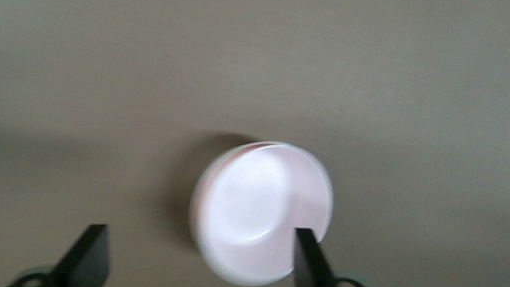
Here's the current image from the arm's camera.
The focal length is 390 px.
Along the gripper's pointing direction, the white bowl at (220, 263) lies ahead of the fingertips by 0.157 m.
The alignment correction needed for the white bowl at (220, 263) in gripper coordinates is 0.006 m to the right and 0.082 m down.
